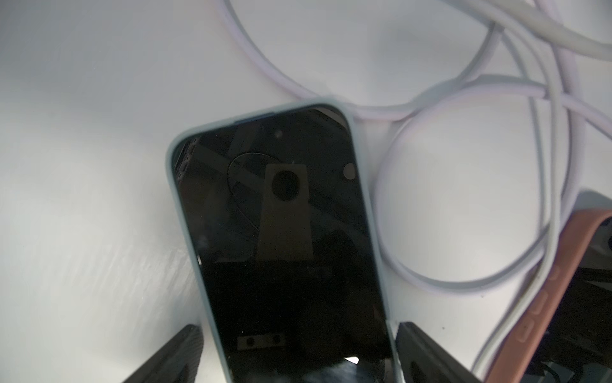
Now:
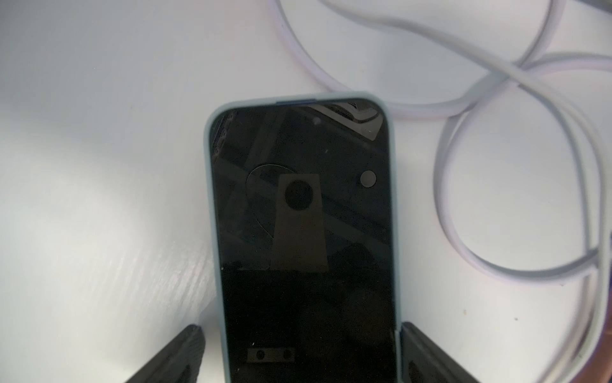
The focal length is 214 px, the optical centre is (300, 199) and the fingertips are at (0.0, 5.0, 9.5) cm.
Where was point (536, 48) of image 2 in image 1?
[473, 69]
